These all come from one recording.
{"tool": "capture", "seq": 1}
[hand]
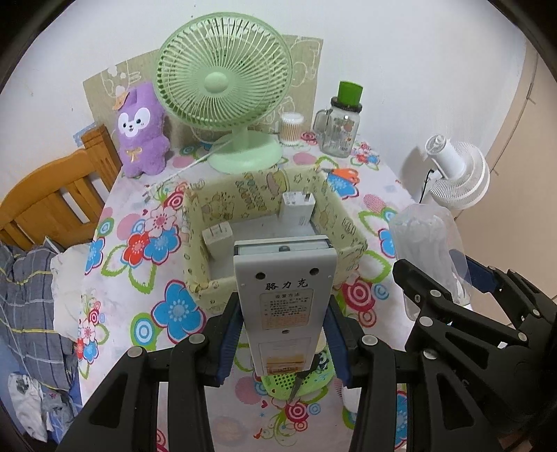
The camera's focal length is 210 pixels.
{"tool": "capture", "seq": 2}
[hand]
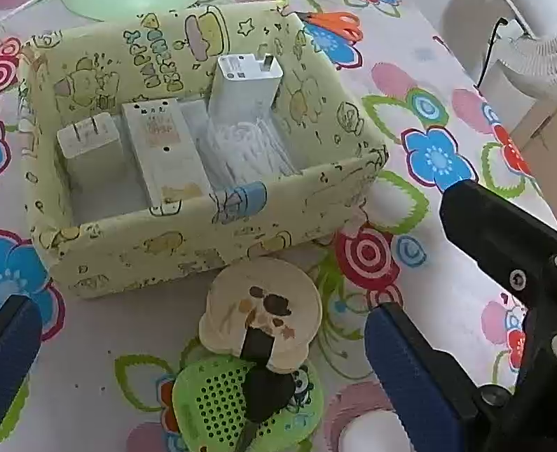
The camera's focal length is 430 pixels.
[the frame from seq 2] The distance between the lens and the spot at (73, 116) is 29.6 cm.
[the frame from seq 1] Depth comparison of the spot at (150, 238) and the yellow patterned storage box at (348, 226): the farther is the spot at (150, 238).
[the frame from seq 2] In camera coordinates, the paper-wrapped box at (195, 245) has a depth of 23.0 cm.
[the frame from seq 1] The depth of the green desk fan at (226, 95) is 24.7 cm.
